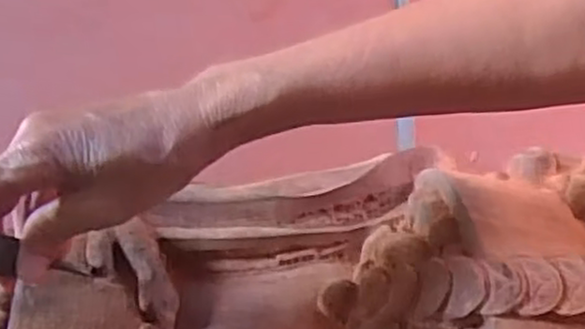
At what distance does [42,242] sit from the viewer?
369mm

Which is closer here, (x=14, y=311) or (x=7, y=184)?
(x=7, y=184)

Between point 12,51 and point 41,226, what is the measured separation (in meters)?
0.530

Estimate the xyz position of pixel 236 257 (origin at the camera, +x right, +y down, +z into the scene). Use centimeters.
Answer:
(-3.6, 6.1, 48.9)

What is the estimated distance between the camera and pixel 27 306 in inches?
17.08

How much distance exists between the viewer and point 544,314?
39.2 centimetres

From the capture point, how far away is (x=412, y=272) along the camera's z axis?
432 mm

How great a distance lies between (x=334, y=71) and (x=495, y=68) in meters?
0.077

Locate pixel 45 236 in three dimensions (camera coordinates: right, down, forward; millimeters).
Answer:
(-121, 35, 368)

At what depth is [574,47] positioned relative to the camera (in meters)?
0.340

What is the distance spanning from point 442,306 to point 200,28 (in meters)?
0.524

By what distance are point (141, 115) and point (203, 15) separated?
0.500 metres

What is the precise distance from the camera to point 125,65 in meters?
0.855

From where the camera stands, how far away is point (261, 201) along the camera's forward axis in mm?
483

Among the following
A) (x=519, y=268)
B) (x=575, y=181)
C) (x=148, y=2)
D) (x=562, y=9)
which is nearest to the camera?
(x=562, y=9)

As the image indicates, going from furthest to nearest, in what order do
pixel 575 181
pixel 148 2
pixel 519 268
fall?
pixel 148 2 > pixel 575 181 > pixel 519 268

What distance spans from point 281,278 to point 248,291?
0.074ft

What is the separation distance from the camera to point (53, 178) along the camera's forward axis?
1.136 ft

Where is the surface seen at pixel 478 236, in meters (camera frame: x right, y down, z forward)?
(0.104, 0.040, 0.413)

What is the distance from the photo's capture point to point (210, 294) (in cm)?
48.3
